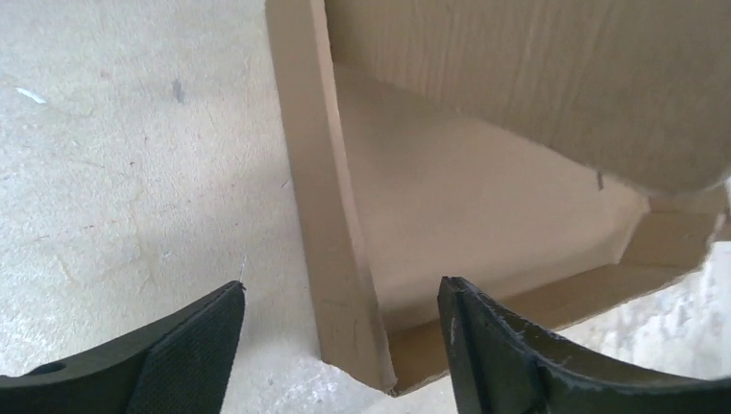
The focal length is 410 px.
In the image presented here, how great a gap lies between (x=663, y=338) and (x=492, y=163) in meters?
0.243

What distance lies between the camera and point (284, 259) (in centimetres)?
20.1

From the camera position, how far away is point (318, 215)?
18.0cm

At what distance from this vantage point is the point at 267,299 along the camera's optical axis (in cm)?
19.4

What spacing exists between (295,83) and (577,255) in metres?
0.248

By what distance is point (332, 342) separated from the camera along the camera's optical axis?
0.188m

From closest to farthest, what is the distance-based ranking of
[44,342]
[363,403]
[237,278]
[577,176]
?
1. [44,342]
2. [237,278]
3. [363,403]
4. [577,176]

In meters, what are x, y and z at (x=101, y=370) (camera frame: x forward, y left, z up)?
(0.070, 0.045, -0.028)

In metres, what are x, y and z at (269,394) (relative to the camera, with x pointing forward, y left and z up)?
(0.188, 0.044, -0.086)

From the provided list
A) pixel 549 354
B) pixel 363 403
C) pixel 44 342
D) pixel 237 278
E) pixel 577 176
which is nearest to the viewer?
pixel 549 354

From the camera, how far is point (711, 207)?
31.4 cm

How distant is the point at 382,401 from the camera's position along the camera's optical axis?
0.703 feet

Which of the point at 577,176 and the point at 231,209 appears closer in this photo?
the point at 231,209

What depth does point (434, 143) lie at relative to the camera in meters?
0.246

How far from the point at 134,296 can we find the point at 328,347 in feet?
0.285

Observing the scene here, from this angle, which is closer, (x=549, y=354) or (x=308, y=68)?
(x=549, y=354)

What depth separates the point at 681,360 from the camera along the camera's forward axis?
36.0 centimetres

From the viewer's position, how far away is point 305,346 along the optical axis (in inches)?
7.85

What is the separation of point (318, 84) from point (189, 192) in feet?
0.255

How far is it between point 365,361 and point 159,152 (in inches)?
4.93

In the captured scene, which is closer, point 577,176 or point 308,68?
point 308,68

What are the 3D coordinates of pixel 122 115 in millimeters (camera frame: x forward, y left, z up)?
(176, 103, 39)
